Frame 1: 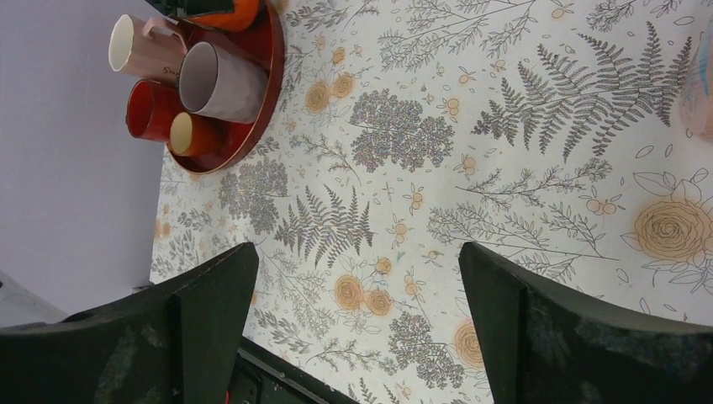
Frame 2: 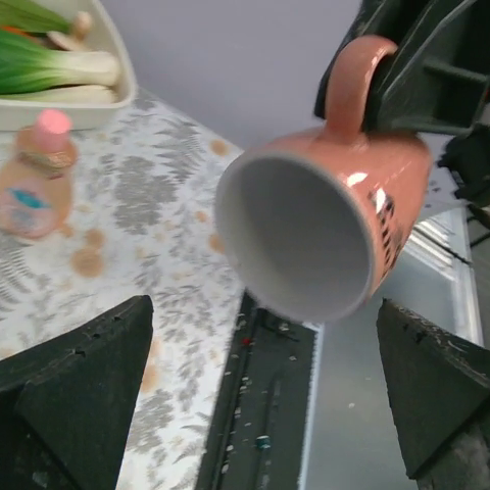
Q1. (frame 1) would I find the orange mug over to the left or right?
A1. left

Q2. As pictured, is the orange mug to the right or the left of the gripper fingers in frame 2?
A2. right

